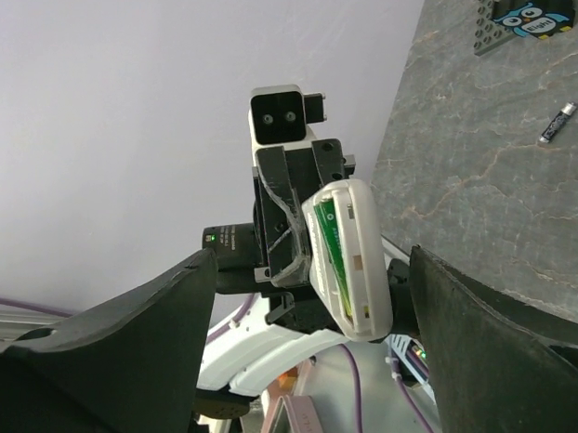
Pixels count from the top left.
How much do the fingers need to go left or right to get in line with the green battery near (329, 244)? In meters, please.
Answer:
0.006m to the right
